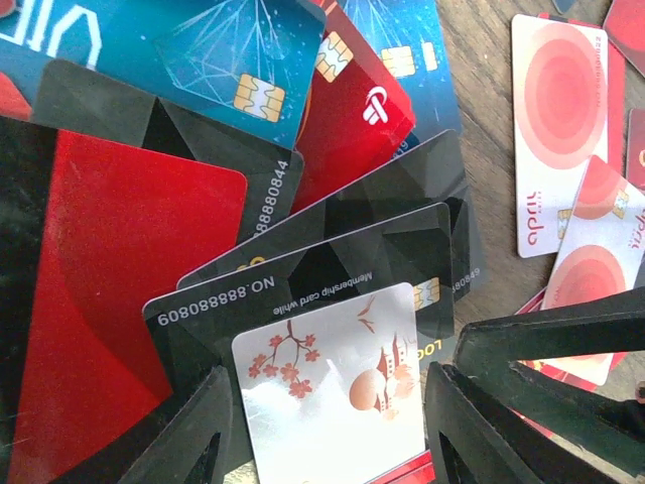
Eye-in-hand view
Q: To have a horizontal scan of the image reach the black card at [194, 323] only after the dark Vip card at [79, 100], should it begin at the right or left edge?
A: left
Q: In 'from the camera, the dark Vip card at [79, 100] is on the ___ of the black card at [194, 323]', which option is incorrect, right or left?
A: right
